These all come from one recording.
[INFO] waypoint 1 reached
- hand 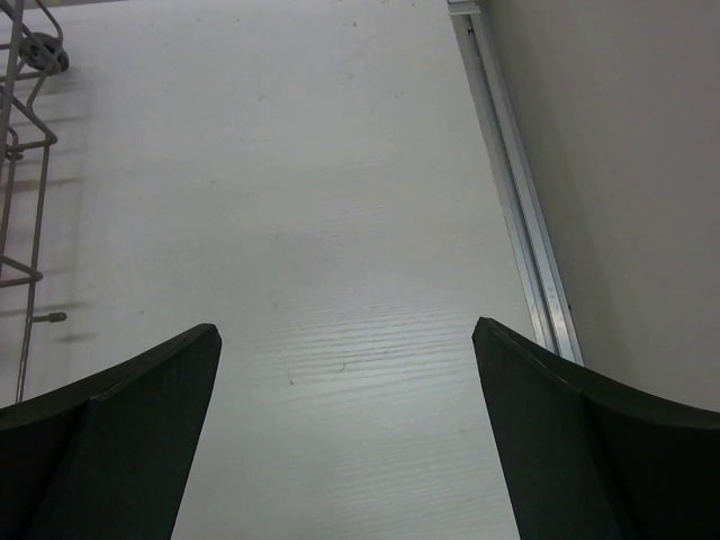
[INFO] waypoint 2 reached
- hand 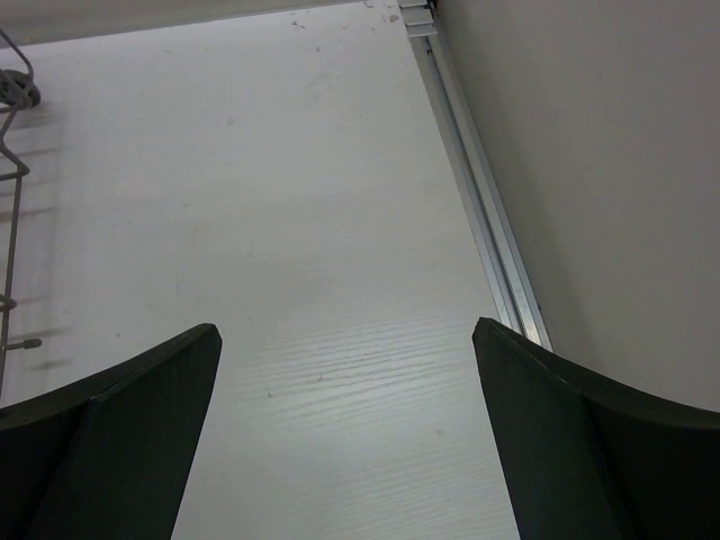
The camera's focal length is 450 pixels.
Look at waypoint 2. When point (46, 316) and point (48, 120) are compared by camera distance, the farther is point (48, 120).
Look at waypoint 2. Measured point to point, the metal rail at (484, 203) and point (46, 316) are 35.8 cm apart.
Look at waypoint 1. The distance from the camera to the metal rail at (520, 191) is 37.0 cm.
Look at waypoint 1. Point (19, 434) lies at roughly 6.3 cm from the camera.
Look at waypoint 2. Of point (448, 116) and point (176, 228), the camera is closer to point (176, 228).
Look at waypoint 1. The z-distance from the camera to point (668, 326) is 27.5 cm.
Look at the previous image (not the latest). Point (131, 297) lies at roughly 32.5 cm from the camera.
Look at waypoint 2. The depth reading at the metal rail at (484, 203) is 38.5 cm.
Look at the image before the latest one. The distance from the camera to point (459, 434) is 29.5 cm.
